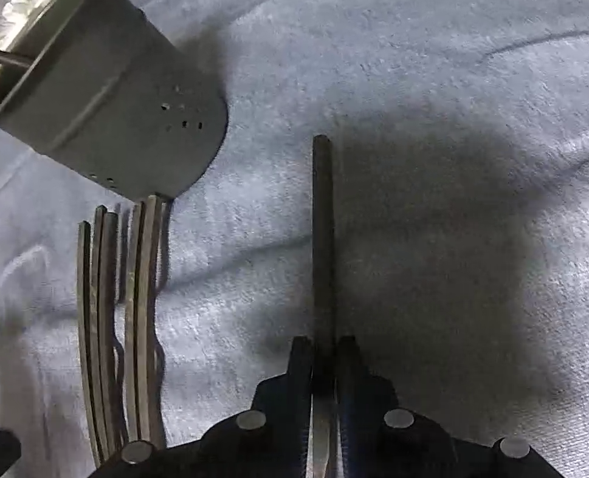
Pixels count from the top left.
Judging from the image, how far is the grey perforated holder at (112,106) from the grey cloth at (495,33)? A rough figure will do. Tell me briefly.
It's about 17 cm.

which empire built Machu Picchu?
The Inca Empire

i need the depth for the grey perforated holder at (112,106)
A rough figure will do. Tell me briefly.
About 13 cm.

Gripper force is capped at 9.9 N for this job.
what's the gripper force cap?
The cap is 9.9 N.

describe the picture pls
A black gripper is closed around or over one thin dark stick on a grey-blue cloth, with more sticks and a grey holed container off to the left.

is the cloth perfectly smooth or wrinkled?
It's wrinkled, with a few creases visible.

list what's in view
A grey container with small holes, several thin dark sticks, a grey-blue cloth and black gripper fingers.

